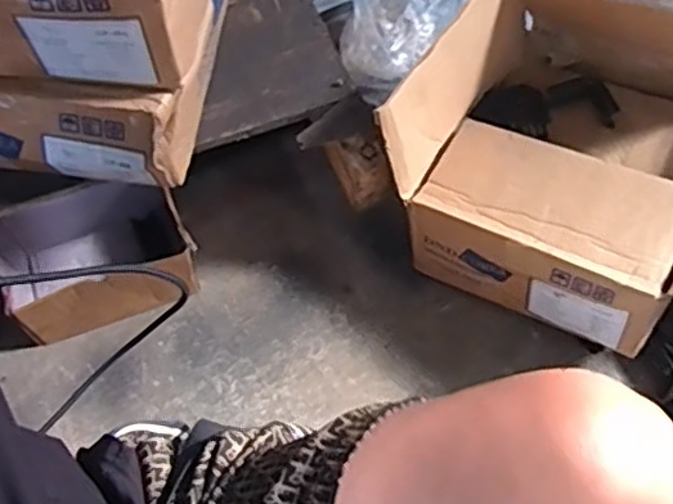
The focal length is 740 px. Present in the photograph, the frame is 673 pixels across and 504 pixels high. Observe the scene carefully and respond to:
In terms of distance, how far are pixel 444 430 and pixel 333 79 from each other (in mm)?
487

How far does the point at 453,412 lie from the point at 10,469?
0.254 metres

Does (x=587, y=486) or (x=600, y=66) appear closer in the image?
(x=587, y=486)

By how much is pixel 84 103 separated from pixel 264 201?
0.323 meters

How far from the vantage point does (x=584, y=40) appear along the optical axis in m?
0.921

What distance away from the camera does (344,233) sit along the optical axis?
36.29 inches

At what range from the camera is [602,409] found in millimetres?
411

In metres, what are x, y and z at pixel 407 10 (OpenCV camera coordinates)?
(0.095, -0.326, 1.007)

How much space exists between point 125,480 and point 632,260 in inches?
20.26

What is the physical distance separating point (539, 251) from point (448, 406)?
34.6 centimetres

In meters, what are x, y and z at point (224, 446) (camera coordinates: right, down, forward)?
(-0.080, 0.140, 0.528)

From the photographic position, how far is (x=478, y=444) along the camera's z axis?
1.399ft

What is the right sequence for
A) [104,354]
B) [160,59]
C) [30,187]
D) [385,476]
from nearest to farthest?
[385,476], [160,59], [30,187], [104,354]

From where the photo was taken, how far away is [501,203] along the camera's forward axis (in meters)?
0.803

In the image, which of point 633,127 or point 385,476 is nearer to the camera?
point 385,476

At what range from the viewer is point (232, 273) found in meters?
0.908

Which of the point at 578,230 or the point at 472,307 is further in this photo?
the point at 472,307

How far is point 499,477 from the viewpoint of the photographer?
41.3cm

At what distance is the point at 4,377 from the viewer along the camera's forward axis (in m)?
0.836

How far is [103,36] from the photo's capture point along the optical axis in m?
0.605

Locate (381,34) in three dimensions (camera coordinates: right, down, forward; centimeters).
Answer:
(6.0, -29.0, 99.0)

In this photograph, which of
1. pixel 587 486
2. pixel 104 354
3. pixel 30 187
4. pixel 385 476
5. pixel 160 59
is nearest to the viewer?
pixel 587 486
